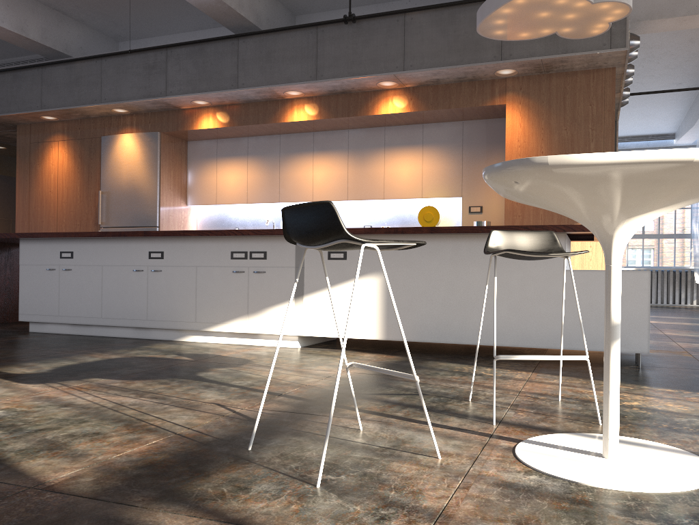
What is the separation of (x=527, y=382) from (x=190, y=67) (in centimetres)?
573

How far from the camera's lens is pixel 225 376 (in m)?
3.54

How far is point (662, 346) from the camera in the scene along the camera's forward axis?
545 centimetres

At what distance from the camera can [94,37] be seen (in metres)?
8.43

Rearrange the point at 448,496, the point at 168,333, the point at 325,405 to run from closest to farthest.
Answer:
the point at 448,496, the point at 325,405, the point at 168,333

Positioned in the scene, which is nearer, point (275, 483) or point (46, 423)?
point (275, 483)

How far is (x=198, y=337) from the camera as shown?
208 inches

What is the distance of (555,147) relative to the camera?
6229 mm

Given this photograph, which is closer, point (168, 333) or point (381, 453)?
point (381, 453)

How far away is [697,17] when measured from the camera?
20.8ft

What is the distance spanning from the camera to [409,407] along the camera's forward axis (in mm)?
2763

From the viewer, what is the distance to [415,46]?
6.24 metres

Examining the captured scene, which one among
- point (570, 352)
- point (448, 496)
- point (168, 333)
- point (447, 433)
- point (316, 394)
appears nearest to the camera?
point (448, 496)

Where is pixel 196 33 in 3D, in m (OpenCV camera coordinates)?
(-2.49, -3.36, 8.41)

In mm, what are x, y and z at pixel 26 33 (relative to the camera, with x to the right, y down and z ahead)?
(-4291, -2969, 7429)

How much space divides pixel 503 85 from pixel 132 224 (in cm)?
503

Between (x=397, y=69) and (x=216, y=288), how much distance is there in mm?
2994

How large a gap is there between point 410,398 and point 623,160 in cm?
170

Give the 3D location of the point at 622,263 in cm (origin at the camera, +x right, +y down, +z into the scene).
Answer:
(598, -29, 1461)

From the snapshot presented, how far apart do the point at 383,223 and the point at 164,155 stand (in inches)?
120

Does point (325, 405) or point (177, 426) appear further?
point (325, 405)

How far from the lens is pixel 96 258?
18.3 ft

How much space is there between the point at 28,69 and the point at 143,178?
2.17m
